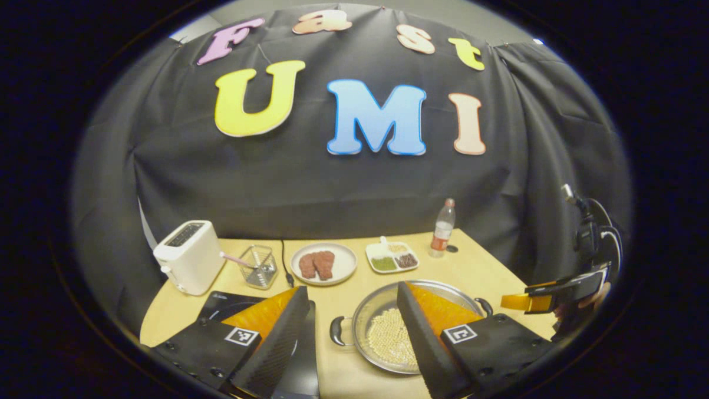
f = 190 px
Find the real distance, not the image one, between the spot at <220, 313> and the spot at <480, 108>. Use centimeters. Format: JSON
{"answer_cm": 128.3}
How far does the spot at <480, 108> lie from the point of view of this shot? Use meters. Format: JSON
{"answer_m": 0.654}
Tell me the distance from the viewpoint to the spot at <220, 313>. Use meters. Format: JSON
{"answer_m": 0.277}
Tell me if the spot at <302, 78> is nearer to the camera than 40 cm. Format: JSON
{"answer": false}
